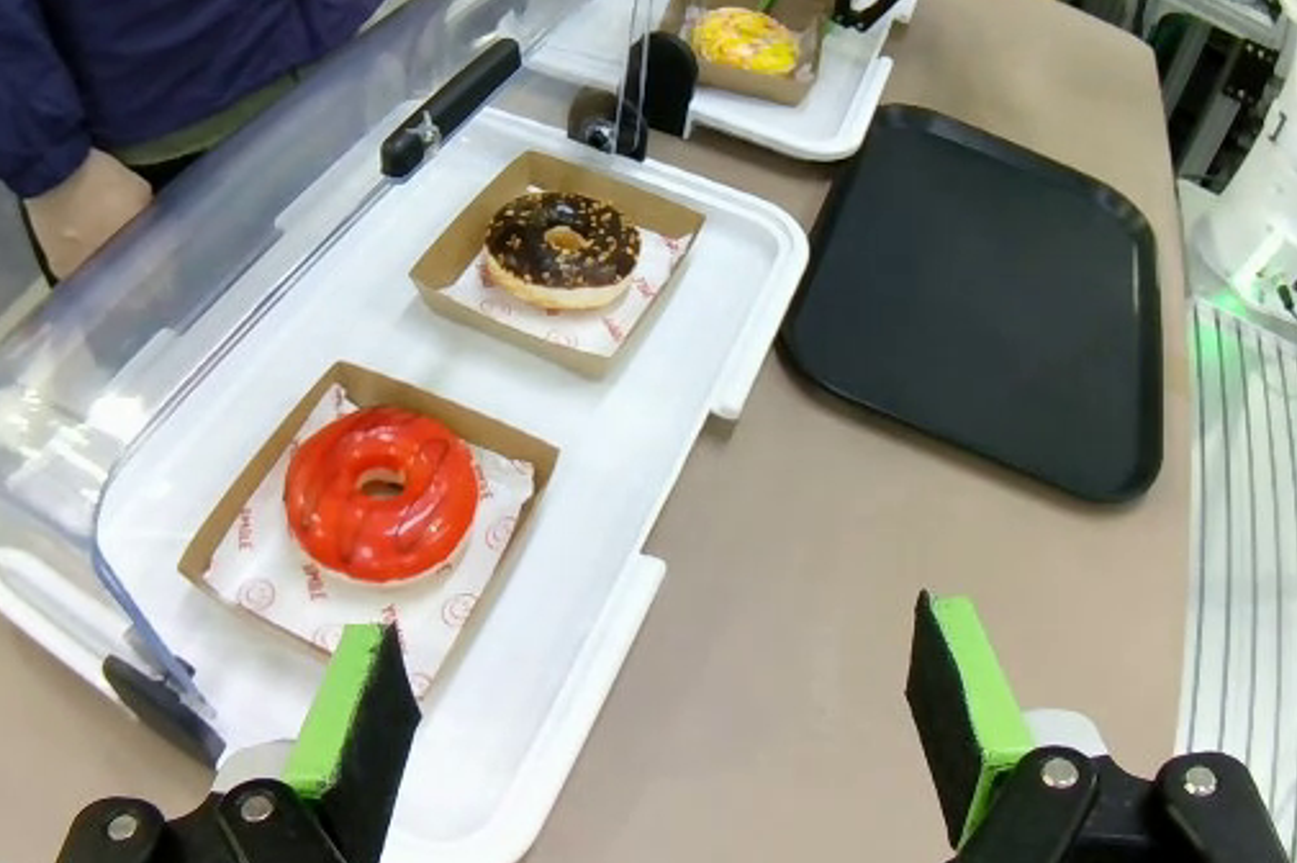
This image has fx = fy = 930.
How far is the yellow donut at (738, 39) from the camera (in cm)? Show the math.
Physical size ≈ 9.0 cm
Edge pixels: (696, 27), (801, 53)
Apparent size = √((801 − 696)² + (53 − 27)²) = 108 px
Depth = focal length × physical size ÷ apparent size = 930 × 9.0 ÷ 108 = 77.5 cm
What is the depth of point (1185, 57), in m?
1.760
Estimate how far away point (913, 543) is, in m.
0.467
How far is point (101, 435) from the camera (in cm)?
27.4
